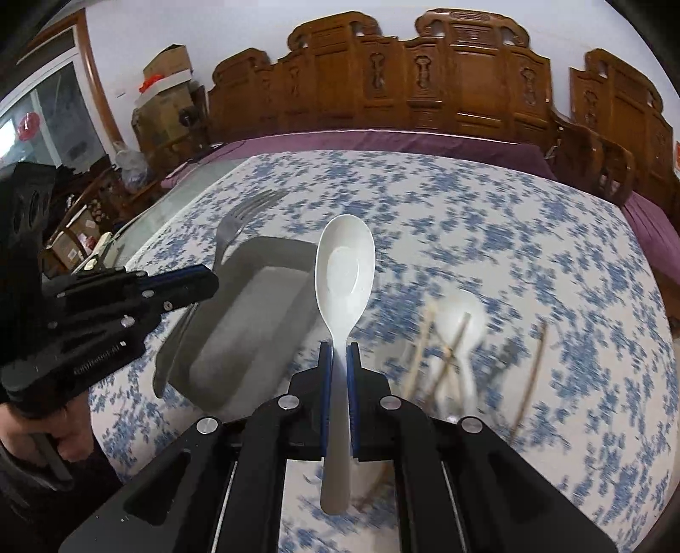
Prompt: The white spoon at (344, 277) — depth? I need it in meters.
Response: 0.136

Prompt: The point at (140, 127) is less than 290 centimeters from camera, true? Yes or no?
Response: yes

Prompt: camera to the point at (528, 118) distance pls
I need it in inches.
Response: 27.9

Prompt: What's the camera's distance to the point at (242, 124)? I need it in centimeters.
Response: 141.1

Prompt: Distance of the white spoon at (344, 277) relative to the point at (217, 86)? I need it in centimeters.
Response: 202.1

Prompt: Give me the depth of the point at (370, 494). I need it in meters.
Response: 0.162

